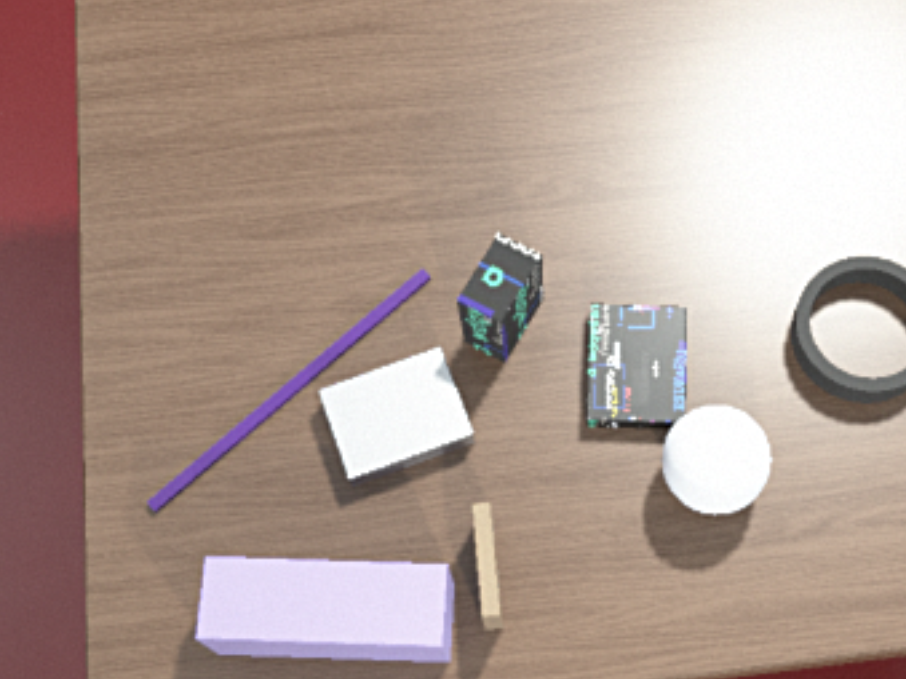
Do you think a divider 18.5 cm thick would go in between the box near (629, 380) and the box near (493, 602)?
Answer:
nope
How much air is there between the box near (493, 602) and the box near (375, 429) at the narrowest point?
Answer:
about 4.9 cm
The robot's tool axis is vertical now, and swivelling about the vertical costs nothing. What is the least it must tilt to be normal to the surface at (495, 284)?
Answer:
about 0 deg
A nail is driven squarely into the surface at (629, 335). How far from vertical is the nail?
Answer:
about 0 deg
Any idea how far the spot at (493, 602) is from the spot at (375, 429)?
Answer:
about 14.0 cm
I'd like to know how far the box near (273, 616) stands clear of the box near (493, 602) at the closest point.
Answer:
about 1.7 cm
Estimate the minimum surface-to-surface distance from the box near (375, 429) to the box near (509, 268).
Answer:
about 1.8 cm
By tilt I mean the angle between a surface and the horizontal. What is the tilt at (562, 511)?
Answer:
about 0 deg
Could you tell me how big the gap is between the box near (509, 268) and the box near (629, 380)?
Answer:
about 3.2 cm
